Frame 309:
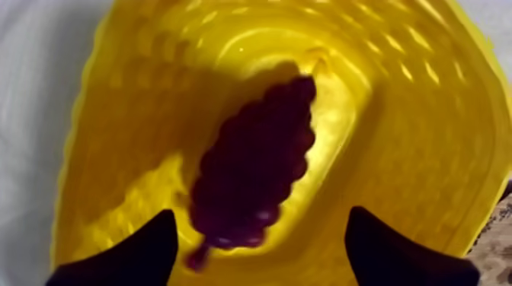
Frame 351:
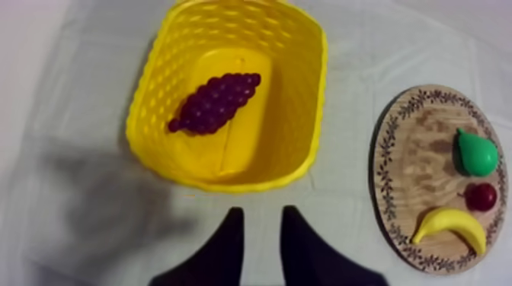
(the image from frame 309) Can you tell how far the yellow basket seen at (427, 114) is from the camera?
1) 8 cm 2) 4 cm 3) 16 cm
3
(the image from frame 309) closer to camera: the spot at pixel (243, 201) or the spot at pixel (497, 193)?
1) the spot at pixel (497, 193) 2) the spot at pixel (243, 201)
1
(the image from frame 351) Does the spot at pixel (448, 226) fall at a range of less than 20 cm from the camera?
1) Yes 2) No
2
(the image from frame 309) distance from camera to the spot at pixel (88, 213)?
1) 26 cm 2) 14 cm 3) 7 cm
2
